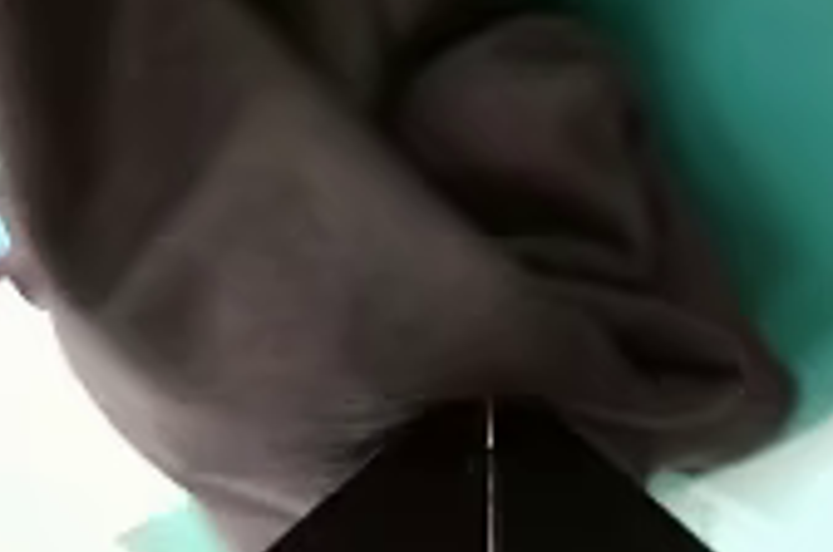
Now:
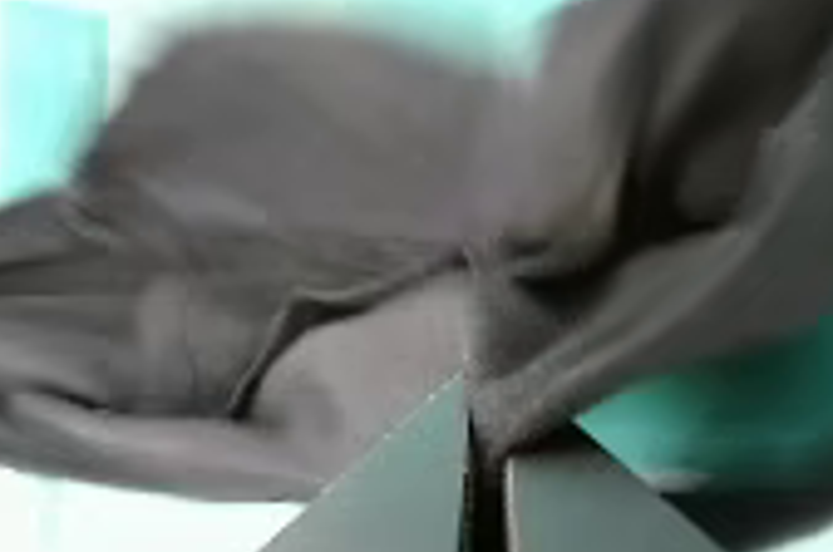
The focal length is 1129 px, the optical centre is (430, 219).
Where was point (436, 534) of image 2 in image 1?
moved
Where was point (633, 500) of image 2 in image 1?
on the gripper
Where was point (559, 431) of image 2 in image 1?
on the gripper
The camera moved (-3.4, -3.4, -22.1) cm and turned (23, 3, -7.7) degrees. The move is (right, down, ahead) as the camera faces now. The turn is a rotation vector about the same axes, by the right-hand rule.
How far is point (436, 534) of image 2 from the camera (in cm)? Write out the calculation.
Same point in image 1: it moved, so can't triangulate
Depth ≈ 11.5 cm
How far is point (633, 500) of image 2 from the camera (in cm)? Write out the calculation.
Same point in image 1: it moves with the camera, so can't triangulate
Depth ≈ 11.9 cm
